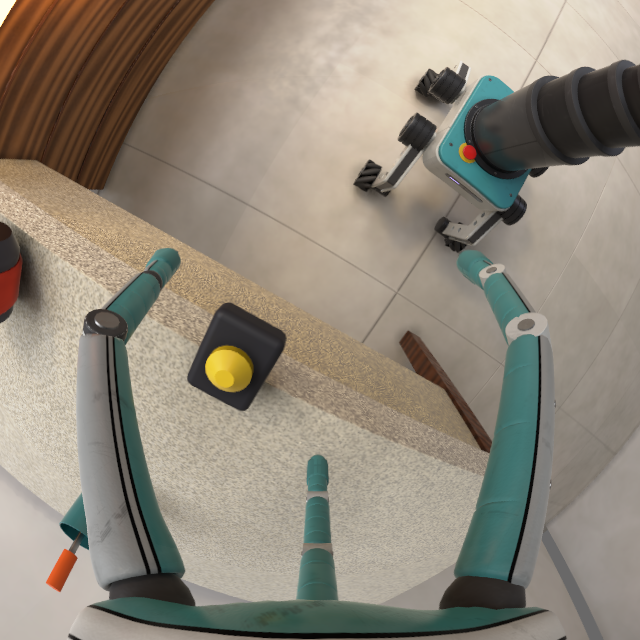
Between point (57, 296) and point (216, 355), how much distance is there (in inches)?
9.37

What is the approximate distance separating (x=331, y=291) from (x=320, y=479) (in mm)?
921

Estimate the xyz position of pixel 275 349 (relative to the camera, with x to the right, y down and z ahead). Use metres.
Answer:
(-0.036, 0.024, 0.248)

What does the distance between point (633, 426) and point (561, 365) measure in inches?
54.76

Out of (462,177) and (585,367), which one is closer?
(462,177)

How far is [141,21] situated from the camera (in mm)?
508

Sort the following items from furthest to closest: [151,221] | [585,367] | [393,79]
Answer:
[585,367]
[151,221]
[393,79]

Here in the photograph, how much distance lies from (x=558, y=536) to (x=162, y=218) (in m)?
3.378

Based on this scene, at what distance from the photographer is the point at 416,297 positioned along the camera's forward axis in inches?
42.84

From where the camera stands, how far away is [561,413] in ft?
4.295

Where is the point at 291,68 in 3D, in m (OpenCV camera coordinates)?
(-0.096, -0.850, 0.809)

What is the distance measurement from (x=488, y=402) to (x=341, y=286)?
2.884ft

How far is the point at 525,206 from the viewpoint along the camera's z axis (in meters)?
0.649

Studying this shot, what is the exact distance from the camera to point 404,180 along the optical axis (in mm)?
948

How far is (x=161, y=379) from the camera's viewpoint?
310mm

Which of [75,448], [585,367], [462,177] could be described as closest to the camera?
[75,448]

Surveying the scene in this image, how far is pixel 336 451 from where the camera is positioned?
34.3cm

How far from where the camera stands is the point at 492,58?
75.8 cm

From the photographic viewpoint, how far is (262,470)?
0.355 metres

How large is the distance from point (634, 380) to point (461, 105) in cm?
209.1

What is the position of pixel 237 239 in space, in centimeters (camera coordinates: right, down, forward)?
(-28.2, -27.5, 101.6)

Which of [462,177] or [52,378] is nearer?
[52,378]
